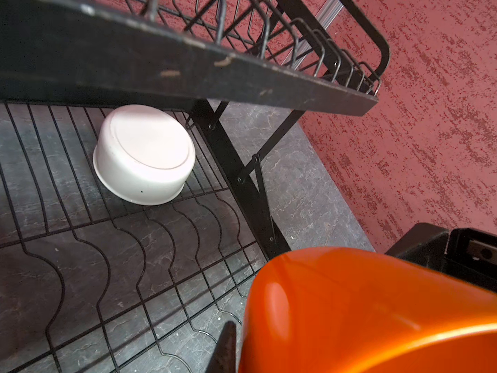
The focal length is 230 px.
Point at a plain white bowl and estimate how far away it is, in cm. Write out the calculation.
Location: (145, 149)
Opposite edges: (125, 200), (161, 111)
Apparent span = √((161 - 125)² + (200 - 111)²) = 96 px
Physical span ≈ 10.9 cm
Depth = focal length × physical span / apparent span = 230 × 10.9 / 96 = 26.1 cm
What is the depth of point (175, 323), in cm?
24.1
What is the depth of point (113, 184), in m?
0.252
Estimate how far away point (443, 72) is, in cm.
50.8
